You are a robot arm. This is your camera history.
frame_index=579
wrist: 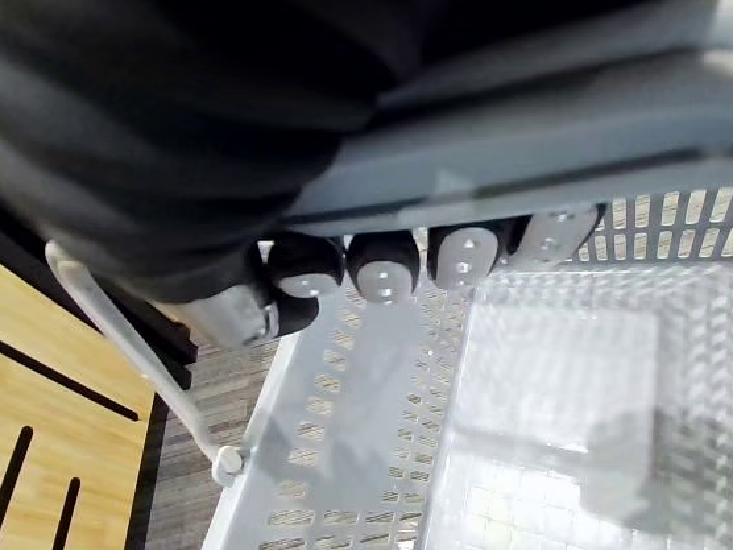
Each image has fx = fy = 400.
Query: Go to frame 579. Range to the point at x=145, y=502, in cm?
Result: about 92.5 cm
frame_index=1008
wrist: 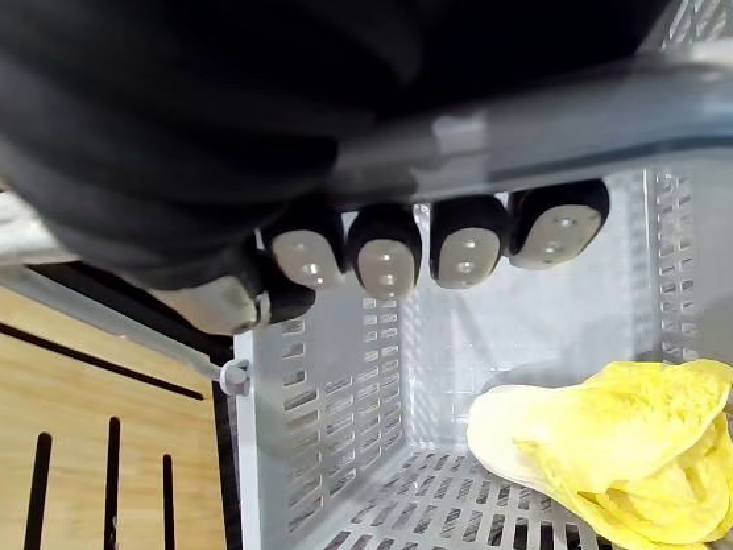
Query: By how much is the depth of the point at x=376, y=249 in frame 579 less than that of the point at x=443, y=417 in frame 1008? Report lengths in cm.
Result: 26.5 cm
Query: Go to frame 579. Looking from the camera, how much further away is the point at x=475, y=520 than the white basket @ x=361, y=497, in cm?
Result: about 4.0 cm
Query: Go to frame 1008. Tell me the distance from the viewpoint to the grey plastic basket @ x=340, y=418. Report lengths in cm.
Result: about 27.7 cm
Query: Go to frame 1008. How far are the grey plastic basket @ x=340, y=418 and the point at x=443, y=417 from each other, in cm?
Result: about 11.6 cm
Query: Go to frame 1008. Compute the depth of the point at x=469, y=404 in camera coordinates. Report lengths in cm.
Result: about 33.7 cm
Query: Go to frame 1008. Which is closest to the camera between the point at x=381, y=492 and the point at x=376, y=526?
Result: the point at x=376, y=526
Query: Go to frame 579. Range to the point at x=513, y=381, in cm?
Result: about 30.9 cm
